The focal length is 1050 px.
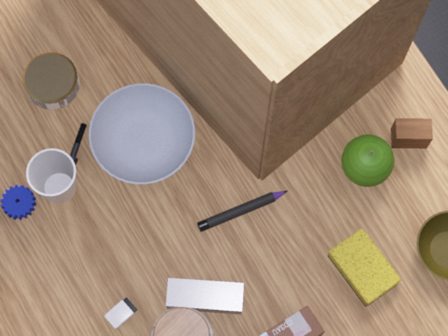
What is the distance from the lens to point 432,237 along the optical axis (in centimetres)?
157.2

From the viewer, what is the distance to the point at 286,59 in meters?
1.215

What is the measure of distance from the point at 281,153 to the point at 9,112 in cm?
43.3

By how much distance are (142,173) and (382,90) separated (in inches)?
15.70

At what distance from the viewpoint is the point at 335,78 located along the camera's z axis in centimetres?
140.4

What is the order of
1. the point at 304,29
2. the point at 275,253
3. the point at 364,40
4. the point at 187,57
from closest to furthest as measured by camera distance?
the point at 304,29, the point at 364,40, the point at 187,57, the point at 275,253

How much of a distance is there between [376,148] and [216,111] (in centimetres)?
24.3

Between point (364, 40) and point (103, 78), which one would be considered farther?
point (103, 78)

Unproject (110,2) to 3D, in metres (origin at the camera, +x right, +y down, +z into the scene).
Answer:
(-0.174, -0.254, 1.607)

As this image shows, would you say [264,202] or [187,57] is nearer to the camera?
[187,57]

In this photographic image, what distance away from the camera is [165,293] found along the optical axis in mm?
1550

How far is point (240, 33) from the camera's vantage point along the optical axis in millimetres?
1224

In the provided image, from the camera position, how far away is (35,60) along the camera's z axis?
161.7 cm

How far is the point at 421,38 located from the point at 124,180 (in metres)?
1.126

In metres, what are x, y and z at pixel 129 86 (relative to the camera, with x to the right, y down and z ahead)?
(-0.144, -0.124, 1.595)

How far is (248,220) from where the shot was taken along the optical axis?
5.193 feet

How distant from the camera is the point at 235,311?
1.514 m
